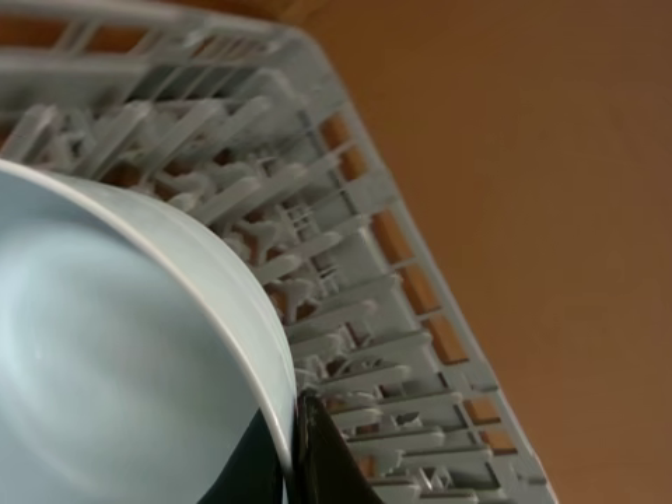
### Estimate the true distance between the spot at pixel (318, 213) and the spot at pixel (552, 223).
9.7 inches.

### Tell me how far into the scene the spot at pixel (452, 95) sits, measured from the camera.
19.8 inches.

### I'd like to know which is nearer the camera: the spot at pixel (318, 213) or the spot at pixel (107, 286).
The spot at pixel (107, 286).

